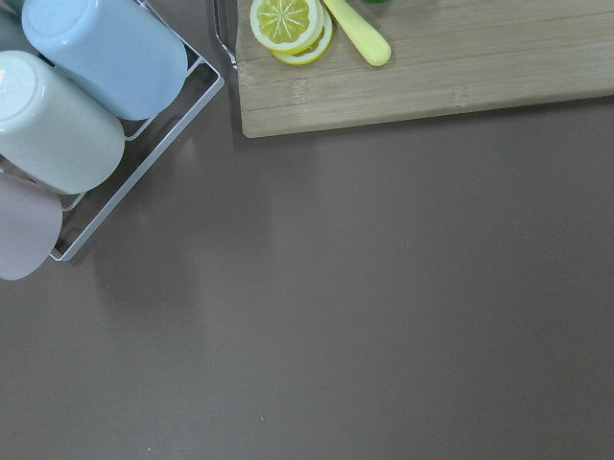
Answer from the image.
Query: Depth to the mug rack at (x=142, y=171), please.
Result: 41.4 cm
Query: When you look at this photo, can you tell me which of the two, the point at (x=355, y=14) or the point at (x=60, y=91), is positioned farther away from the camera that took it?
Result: the point at (x=355, y=14)
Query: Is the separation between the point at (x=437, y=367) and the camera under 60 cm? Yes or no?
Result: yes
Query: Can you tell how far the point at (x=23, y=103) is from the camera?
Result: 26.2 cm
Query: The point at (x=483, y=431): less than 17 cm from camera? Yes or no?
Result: no
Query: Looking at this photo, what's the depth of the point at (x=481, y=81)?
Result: 36.9 cm
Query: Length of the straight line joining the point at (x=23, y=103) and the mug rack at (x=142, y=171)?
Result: 15.4 cm
